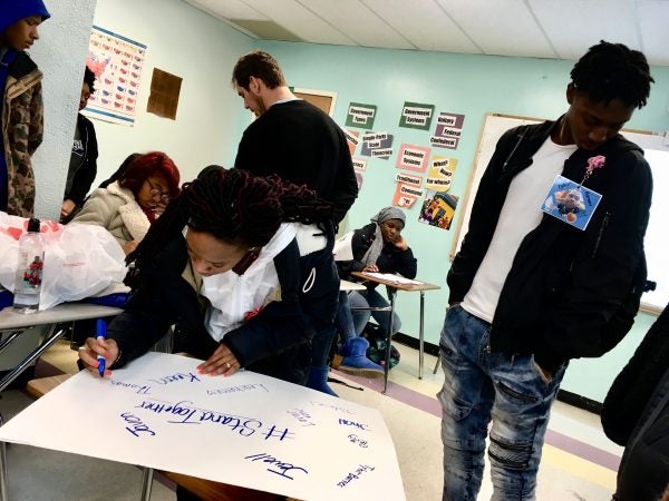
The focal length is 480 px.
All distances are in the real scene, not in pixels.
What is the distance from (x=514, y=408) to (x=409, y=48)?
4064 mm

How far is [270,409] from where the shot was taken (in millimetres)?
911

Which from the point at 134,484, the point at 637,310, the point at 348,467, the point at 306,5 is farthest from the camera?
the point at 306,5

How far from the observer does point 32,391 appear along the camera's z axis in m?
1.00

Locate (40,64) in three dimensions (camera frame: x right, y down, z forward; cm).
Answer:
(-102, -65, 166)

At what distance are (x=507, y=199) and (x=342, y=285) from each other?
1.69 m

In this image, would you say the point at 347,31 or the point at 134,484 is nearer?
the point at 134,484

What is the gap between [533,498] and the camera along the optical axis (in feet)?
3.73

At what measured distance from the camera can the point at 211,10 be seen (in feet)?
15.6

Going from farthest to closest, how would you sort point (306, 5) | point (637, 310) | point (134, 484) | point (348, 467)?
point (306, 5)
point (134, 484)
point (637, 310)
point (348, 467)

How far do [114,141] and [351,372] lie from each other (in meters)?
3.01

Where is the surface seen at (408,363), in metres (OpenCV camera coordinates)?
(0.61, 0.93, 3.93)

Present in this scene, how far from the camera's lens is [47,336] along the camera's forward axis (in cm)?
169

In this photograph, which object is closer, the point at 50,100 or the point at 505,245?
the point at 505,245

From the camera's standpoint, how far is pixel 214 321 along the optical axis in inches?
44.6

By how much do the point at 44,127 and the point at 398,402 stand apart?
2369 mm

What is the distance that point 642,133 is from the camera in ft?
11.6

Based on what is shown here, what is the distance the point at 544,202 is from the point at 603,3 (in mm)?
2504

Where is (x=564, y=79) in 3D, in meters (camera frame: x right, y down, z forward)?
(1.85, -1.38, 3.86)

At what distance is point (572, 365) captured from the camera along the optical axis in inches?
148

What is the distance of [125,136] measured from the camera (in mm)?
4422

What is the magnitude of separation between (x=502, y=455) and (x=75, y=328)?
207cm
